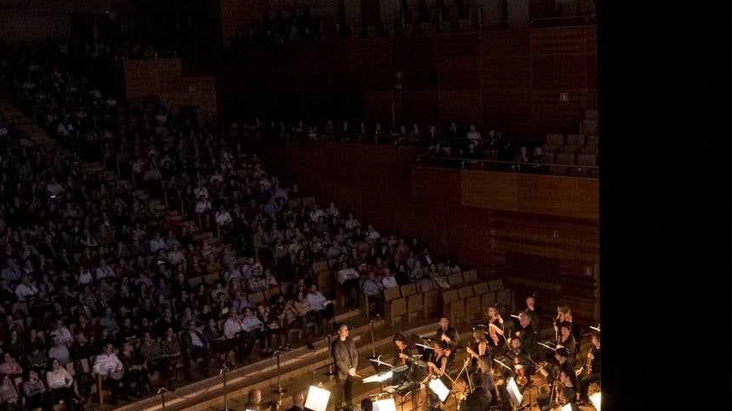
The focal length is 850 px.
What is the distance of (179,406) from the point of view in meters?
10.7

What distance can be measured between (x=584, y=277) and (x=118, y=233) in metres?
8.14

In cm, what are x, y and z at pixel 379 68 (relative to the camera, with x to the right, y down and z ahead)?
(31, -315, 1945)

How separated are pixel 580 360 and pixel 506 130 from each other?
721cm

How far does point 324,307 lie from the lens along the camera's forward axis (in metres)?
13.3

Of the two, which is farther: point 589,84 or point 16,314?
point 589,84

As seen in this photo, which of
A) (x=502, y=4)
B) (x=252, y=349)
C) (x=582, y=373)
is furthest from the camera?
(x=502, y=4)

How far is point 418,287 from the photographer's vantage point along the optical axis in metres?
14.6

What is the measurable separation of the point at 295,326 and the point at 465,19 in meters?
9.11

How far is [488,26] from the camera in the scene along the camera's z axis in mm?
17986

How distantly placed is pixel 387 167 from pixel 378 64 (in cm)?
287

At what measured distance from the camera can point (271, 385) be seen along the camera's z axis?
11.6 m

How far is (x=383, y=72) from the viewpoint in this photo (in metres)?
19.4

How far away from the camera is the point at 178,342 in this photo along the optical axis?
1107 centimetres

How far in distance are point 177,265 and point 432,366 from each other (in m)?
5.55

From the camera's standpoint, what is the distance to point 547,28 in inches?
635

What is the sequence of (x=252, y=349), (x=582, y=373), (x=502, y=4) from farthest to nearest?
1. (x=502, y=4)
2. (x=252, y=349)
3. (x=582, y=373)

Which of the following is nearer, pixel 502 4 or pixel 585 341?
pixel 585 341

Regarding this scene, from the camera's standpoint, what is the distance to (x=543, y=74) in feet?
53.7

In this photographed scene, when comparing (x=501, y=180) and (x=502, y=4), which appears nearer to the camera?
(x=501, y=180)

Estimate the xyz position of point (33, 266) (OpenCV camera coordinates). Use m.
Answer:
(-4.78, 0.87, 12.54)

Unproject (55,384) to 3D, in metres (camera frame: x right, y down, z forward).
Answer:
(-3.48, 2.00, 9.83)

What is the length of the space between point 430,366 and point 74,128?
12.7m
